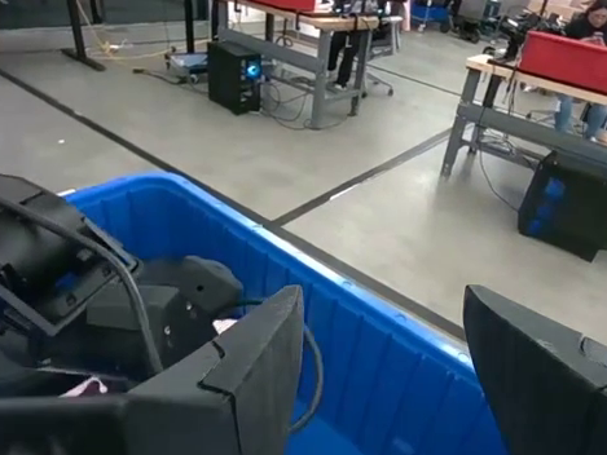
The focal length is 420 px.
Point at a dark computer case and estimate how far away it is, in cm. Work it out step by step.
Pixel: (233, 62)
Endpoints: (234, 43), (234, 113)
Span in pixels = 113 - 43 = 70 px
True span ~ 58.0 cm
Distance from the camera = focal length * true span / span in pixels = 420 * 58.0 / 70 = 348.0 cm
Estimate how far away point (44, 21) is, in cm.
467.5
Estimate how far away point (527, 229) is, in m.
2.614
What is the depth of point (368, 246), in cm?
233.8
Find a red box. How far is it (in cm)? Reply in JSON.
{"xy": [567, 60], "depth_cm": 237.3}
